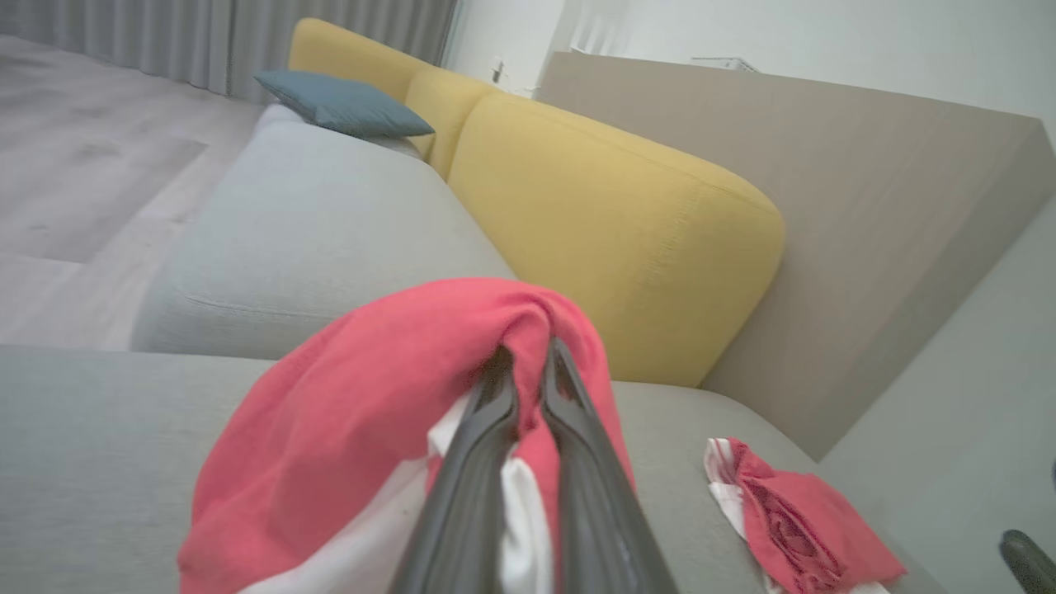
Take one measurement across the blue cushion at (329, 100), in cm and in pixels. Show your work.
Actual size ≈ 65.0 cm
Edge pixels: (255, 79), (433, 131)
Apparent size = √((433 - 255)² + (131 - 79)²) = 185 px
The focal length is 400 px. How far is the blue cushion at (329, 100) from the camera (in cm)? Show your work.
Distance from the camera = focal length × actual size / apparent size = 400 × 65.0 / 185 = 140.5 cm
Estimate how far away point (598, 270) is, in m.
0.679
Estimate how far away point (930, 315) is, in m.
0.642
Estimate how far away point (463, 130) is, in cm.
142.7
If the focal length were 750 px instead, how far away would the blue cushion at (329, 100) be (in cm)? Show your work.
Distance from the camera = focal length × actual size / apparent size = 750 × 65.0 / 185 = 263.5 cm
